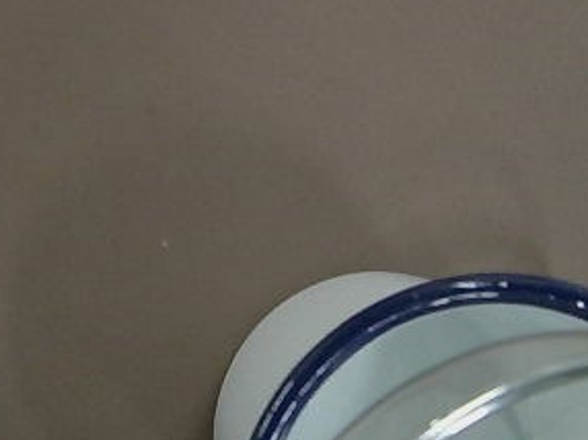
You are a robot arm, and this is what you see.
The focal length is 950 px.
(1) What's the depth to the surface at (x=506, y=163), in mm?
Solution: ~337 millimeters
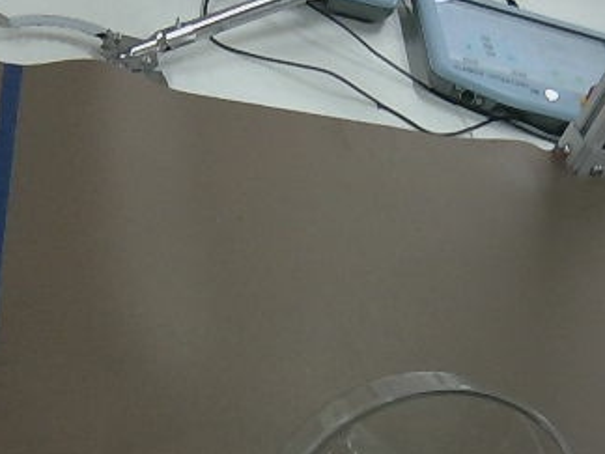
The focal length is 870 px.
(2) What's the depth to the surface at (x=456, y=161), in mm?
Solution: ~583 millimeters
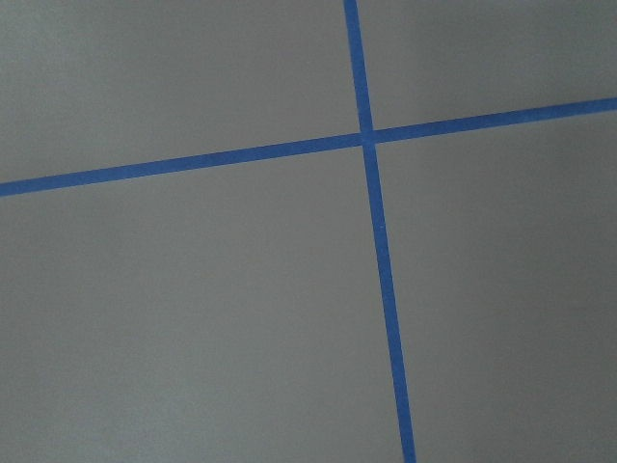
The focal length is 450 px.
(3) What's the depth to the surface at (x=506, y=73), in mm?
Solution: ~335 millimeters
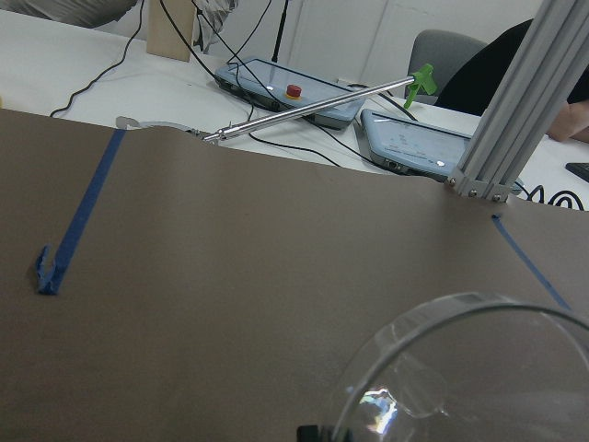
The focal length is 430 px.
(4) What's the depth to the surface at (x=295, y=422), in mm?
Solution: ~217 millimeters
